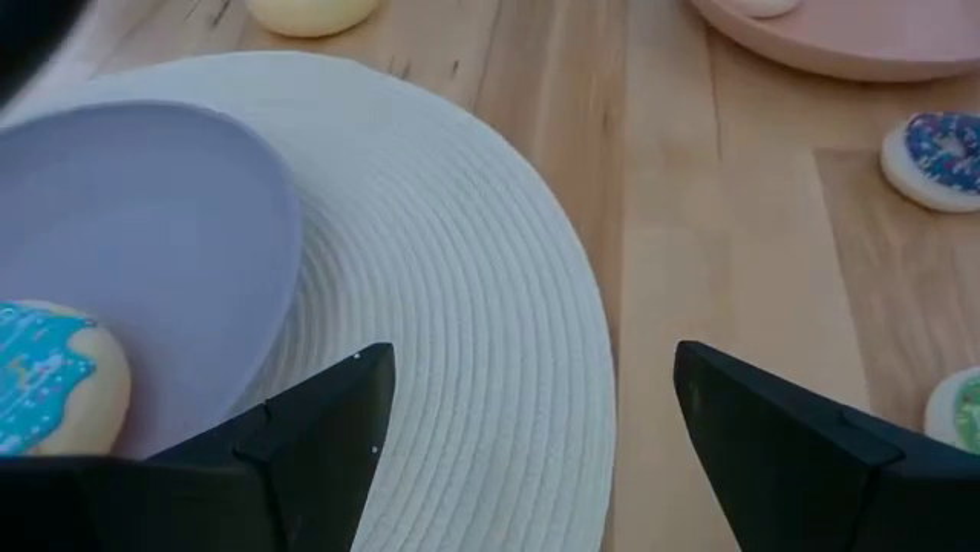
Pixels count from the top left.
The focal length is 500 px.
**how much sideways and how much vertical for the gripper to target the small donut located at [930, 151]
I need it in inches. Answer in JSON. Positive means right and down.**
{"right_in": 6.7, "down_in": -1.4}

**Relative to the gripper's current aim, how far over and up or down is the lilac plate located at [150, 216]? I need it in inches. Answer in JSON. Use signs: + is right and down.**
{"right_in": -6.3, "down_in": -0.3}

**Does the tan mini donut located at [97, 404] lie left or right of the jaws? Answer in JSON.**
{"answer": "left"}

